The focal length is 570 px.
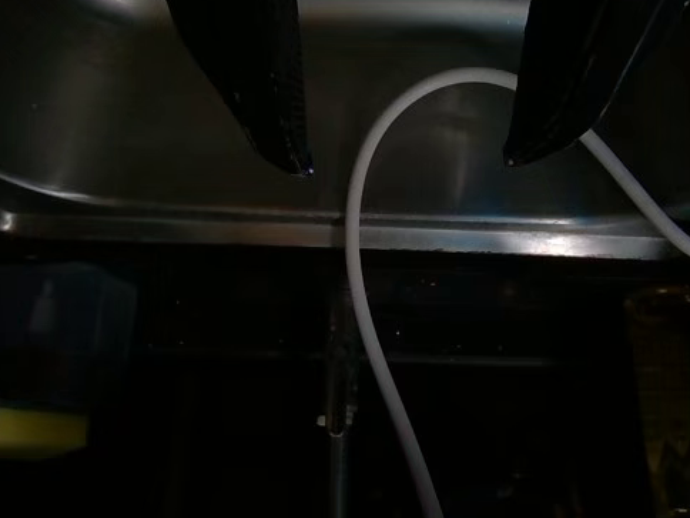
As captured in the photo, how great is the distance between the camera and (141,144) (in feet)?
1.415

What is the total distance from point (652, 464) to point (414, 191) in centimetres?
27.8

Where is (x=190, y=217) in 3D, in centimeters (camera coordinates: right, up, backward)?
(-11.7, 3.1, -42.7)

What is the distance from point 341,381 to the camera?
413mm

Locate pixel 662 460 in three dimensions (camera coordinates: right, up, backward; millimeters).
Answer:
(245, -155, -431)

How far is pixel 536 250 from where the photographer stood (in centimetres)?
43.1

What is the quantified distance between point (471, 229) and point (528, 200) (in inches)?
1.93

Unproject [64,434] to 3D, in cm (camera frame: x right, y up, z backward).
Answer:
(-21.3, -13.3, -43.6)

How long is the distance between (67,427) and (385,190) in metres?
0.302

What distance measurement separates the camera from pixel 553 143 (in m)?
0.091

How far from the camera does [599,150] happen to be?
39.6 cm

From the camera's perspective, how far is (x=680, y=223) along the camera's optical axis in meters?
0.398

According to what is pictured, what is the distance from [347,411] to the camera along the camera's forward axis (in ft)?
1.361

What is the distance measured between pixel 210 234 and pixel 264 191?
0.053m

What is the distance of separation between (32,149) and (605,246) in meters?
0.426

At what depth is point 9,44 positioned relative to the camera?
1.250 ft

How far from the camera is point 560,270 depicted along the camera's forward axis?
44.1 cm

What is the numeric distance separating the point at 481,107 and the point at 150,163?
10.35 inches
